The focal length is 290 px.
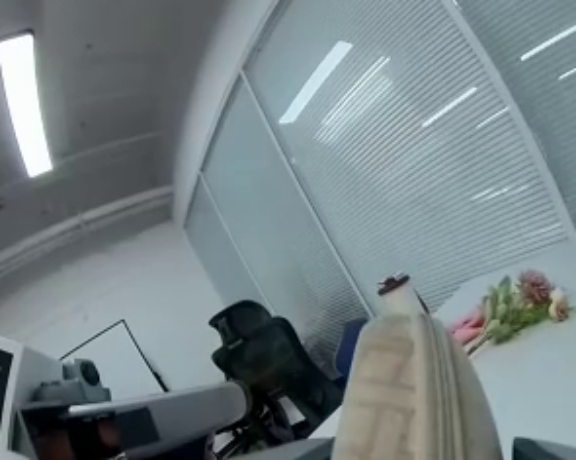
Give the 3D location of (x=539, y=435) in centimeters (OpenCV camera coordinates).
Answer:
(22.8, 20.1, 16.6)

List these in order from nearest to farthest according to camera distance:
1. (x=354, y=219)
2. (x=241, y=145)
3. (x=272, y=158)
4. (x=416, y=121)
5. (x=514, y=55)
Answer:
(x=514, y=55)
(x=416, y=121)
(x=354, y=219)
(x=272, y=158)
(x=241, y=145)

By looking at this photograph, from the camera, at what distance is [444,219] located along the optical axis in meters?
1.00

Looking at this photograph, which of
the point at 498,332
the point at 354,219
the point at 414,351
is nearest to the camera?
the point at 414,351

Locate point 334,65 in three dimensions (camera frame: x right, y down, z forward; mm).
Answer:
(150, -715, 1272)

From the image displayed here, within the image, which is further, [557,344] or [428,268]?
[428,268]

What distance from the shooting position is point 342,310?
5.575ft

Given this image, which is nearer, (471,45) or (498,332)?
(498,332)

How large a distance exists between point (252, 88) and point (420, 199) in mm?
1242

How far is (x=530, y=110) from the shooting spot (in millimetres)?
676

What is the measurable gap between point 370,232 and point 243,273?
159.5cm

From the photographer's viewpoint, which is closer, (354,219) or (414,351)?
(414,351)

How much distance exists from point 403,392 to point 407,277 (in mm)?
632

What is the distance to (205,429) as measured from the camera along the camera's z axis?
0.14m

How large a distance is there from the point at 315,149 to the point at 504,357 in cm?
131.5

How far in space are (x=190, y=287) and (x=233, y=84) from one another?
222.5cm

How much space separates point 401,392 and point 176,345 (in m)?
3.45

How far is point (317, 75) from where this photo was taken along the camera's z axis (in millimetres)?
1373

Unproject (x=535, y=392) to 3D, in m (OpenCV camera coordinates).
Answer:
(0.276, 0.189, 0.223)

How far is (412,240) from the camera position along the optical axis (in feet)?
3.76

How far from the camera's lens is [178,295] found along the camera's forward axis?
3371mm

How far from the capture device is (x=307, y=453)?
0.08m

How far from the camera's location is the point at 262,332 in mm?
1374
